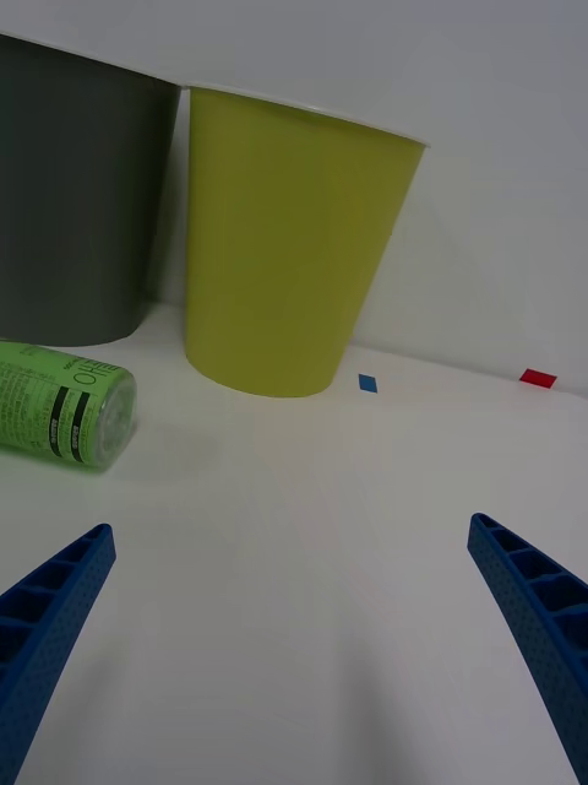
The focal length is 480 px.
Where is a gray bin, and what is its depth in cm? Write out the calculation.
Location: (82, 167)
Edges: (90, 60), (90, 344)
Size in the image = 344 - 60 = 284 px
True size ~ 22.6 cm
Depth = focal length * true size / size in the image = 480 * 22.6 / 284 = 38.2 cm
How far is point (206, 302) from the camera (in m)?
0.414
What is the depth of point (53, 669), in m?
0.102
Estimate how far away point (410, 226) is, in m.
0.530
